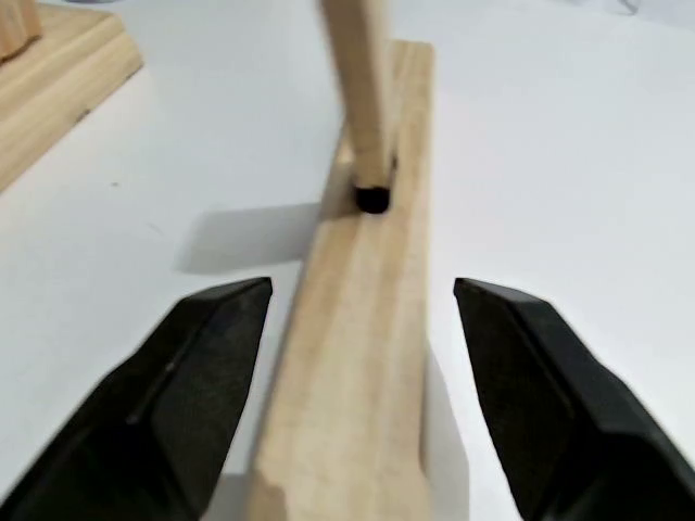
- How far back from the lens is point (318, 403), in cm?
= 7.2
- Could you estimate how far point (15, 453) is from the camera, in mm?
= 83
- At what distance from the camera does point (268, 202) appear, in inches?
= 5.4
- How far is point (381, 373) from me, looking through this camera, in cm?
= 8.3
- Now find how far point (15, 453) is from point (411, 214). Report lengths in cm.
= 12.6
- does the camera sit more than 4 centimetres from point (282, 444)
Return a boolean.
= True
